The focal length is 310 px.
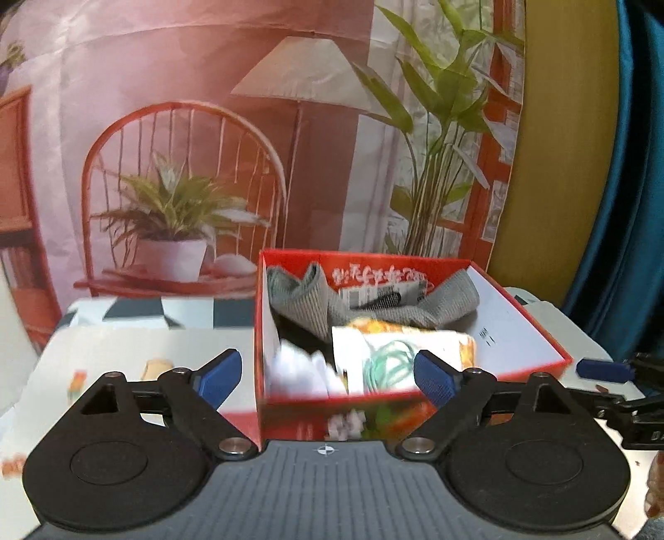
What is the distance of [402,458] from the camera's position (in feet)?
0.181

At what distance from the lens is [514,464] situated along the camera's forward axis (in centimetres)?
4.6

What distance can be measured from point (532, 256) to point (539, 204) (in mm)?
129

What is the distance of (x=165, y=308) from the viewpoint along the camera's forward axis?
0.437 m

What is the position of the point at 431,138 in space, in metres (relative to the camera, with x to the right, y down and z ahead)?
(0.187, -0.253, 0.512)

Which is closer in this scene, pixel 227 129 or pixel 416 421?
pixel 416 421

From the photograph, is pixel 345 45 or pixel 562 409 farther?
pixel 345 45

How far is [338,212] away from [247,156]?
18.9 cm

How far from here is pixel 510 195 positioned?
1.937 ft

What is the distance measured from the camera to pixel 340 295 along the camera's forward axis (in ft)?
1.277

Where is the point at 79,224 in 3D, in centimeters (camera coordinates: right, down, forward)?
(-47.7, -9.7, 44.4)

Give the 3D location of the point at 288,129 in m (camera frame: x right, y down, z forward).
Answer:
(-0.066, -0.236, 0.461)

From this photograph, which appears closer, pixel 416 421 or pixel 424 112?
pixel 416 421

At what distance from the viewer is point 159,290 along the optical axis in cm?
54.5

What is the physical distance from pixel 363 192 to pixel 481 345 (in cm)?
33.2

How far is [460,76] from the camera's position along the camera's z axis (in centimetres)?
45.9

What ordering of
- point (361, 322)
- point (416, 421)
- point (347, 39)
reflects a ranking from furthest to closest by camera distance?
point (347, 39) → point (361, 322) → point (416, 421)

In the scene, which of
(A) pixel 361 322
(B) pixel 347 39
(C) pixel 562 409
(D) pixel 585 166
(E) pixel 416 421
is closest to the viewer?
(C) pixel 562 409

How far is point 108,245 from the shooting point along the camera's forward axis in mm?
480

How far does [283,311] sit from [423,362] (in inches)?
7.85

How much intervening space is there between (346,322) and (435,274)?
0.151 metres

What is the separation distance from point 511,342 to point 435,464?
0.310 metres

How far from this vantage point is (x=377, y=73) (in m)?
0.439
